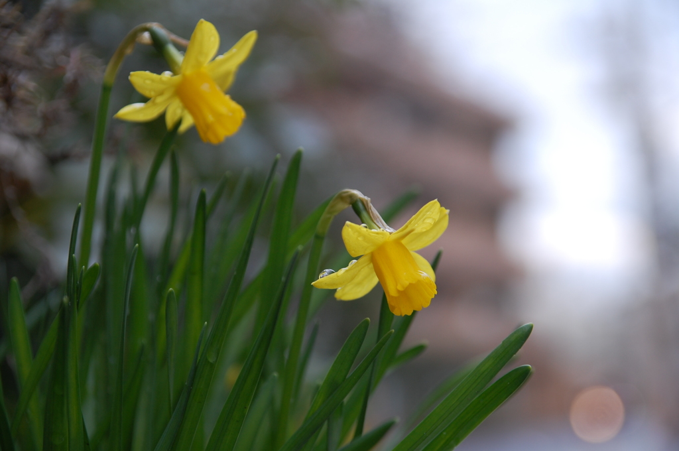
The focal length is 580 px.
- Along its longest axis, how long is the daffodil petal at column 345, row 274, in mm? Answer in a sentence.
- The actual length of the daffodil petal at column 345, row 274 is close to 25 mm.
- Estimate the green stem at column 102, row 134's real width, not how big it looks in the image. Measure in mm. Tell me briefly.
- The green stem at column 102, row 134 measures 5 mm across.
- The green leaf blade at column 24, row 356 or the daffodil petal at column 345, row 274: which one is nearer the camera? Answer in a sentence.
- Between the daffodil petal at column 345, row 274 and the green leaf blade at column 24, row 356, the nearer to the camera turns out to be the daffodil petal.
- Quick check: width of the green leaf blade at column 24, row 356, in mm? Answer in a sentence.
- To fit around the green leaf blade at column 24, row 356, the fingers should spread 8 mm.
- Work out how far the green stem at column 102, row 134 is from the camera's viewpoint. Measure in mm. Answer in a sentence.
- The camera is separated from the green stem at column 102, row 134 by 274 mm.
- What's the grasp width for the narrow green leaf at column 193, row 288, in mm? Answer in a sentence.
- To grasp the narrow green leaf at column 193, row 288, the gripper must open about 7 mm.
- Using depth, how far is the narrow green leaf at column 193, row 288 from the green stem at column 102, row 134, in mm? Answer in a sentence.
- The Euclidean distance from the narrow green leaf at column 193, row 288 to the green stem at column 102, row 134 measures 85 mm.
